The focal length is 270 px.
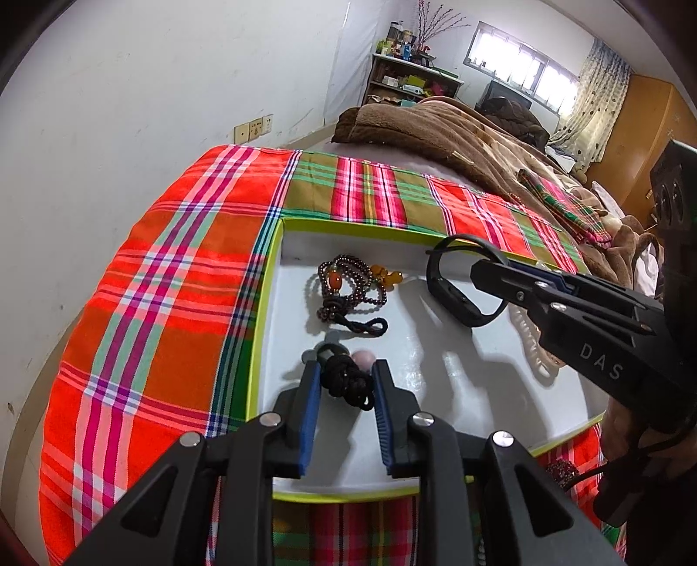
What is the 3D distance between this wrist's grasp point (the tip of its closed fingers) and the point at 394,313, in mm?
57

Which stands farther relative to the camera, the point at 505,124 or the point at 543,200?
the point at 505,124

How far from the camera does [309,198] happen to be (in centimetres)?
22.5

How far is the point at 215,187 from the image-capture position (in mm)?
217

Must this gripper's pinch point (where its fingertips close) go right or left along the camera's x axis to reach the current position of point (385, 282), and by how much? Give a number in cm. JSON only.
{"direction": "right", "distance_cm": 2.8}

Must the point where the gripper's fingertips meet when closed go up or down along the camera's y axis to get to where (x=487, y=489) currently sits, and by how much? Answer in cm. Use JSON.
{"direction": "down", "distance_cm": 1.8}

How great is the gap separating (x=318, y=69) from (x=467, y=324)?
1538 millimetres

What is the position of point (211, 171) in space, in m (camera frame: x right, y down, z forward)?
(-0.137, -0.133, 0.230)

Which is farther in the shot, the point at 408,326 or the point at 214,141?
the point at 214,141

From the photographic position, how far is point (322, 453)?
112mm

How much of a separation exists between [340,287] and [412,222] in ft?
0.365

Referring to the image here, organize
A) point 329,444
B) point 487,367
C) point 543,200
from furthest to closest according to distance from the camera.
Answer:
point 543,200 → point 487,367 → point 329,444

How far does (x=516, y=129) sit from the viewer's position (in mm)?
1505

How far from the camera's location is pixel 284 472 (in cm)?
6.7

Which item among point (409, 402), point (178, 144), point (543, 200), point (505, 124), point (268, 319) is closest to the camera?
point (409, 402)

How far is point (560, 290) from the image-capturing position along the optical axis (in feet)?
0.387

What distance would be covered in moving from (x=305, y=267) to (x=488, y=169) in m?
0.479

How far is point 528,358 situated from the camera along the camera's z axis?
0.557 feet

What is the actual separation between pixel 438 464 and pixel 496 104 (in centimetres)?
251.8

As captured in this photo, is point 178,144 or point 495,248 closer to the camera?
point 495,248

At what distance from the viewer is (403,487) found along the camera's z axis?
0.279 ft

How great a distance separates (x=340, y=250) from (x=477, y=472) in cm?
15.2

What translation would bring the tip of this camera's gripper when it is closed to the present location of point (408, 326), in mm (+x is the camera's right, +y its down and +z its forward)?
(41, -18, 36)

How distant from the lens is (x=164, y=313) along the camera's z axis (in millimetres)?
138

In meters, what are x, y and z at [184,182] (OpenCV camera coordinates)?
(-0.161, -0.117, 0.215)

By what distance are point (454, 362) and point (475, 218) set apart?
7.10 inches

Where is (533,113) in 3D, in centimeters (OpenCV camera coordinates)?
(170.4, -167.1, 150.3)
